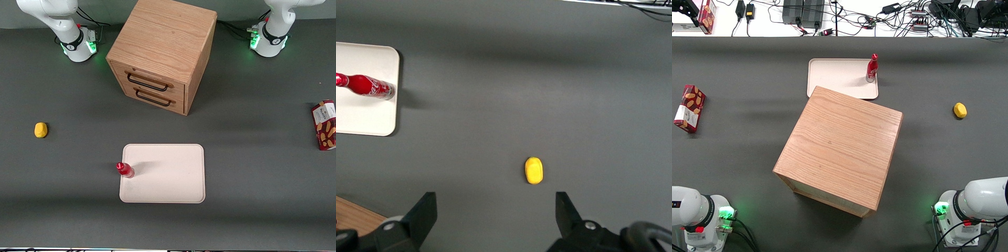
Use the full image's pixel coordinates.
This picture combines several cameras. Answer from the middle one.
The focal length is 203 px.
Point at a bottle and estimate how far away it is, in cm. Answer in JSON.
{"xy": [368, 88], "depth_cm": 49.4}
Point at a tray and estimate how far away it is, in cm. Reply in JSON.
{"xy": [367, 117], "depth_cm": 60.7}
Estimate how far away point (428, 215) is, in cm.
12.7
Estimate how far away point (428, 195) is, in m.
0.141
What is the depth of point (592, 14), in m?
0.619
